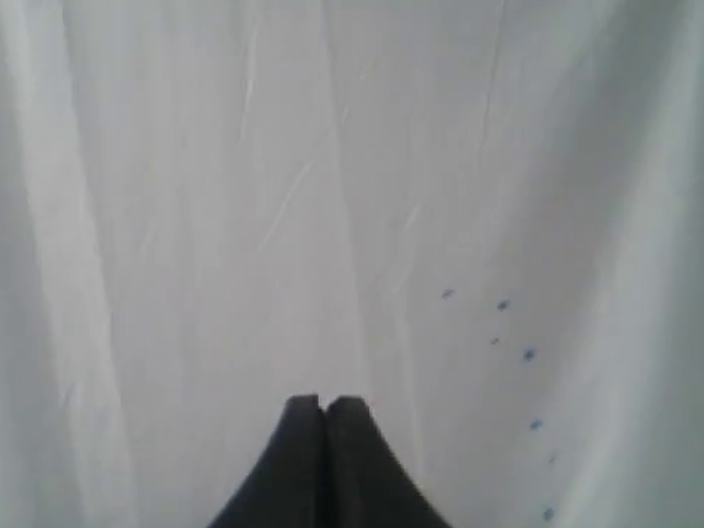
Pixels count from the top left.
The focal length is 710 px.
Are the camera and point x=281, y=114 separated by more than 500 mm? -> no
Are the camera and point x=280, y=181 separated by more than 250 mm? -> yes
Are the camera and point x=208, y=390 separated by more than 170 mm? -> yes
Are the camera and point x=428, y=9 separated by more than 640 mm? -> no
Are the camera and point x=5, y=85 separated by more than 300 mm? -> yes
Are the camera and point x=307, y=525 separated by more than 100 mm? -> no
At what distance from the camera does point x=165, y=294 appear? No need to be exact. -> about 399 mm
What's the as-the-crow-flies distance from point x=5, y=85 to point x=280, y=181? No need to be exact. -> about 161 mm
